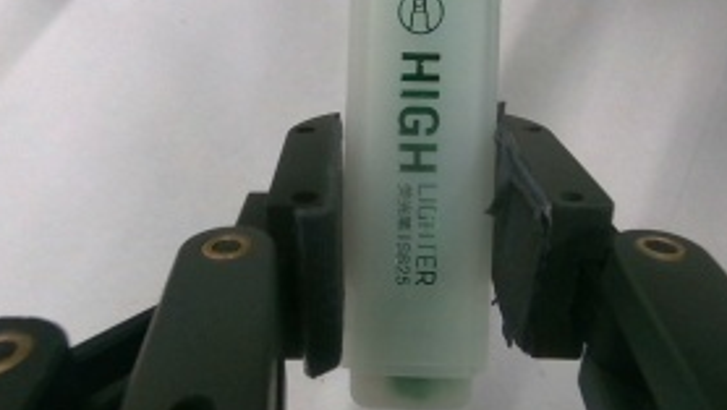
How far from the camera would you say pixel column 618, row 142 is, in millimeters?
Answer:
Depth: 166 mm.
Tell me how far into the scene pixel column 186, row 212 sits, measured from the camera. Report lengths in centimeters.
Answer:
Its depth is about 16.9 cm.
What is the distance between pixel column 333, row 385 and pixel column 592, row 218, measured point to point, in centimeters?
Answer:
It's about 9.1 cm.
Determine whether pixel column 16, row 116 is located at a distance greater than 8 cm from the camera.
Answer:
yes
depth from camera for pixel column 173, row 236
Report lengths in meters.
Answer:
Maybe 0.167 m.
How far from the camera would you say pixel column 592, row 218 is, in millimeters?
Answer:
I'd estimate 77 mm.
